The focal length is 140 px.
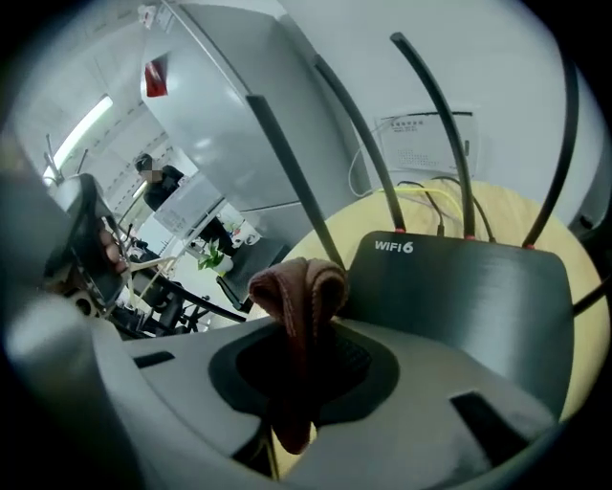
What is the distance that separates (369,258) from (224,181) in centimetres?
68.1

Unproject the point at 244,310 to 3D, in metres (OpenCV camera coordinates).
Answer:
(-0.285, 0.312, 0.590)

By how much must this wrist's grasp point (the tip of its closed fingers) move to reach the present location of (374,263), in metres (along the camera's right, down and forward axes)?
(0.074, -0.031, 0.029)

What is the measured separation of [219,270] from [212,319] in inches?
38.91

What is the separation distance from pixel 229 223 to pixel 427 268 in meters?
2.881

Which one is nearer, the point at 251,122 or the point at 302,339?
the point at 302,339

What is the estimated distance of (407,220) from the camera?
19.7 centimetres

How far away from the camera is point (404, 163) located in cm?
43.3

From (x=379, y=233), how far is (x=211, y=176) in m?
0.751

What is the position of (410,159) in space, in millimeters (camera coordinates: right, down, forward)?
(366, -292, 403)

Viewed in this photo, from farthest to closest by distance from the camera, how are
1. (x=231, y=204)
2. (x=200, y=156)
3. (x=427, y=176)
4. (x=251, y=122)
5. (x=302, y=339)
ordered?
(x=231, y=204) > (x=200, y=156) > (x=427, y=176) > (x=251, y=122) > (x=302, y=339)

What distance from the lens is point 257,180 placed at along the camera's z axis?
0.474 meters

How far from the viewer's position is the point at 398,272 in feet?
0.387

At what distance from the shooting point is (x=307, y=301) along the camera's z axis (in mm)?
83

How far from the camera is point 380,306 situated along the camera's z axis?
4.27 inches

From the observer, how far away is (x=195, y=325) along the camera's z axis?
3.861 feet

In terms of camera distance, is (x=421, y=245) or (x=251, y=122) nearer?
(x=421, y=245)

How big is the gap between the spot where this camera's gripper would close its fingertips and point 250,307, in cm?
61.3

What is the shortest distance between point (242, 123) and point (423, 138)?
1.755ft

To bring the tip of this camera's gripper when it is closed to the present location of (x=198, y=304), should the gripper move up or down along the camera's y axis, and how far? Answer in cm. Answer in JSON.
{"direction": "down", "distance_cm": 30.6}

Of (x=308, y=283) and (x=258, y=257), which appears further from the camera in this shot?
(x=258, y=257)

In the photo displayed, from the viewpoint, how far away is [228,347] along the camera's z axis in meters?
0.050

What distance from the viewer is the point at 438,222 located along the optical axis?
0.166 metres

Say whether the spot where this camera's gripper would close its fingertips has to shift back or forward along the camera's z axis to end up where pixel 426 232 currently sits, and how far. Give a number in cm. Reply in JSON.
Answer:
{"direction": "forward", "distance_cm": 6.2}

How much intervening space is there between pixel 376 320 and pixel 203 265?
0.849 meters

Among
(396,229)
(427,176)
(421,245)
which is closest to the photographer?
(421,245)

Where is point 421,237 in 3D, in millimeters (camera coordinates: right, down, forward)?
(116, -4, 124)
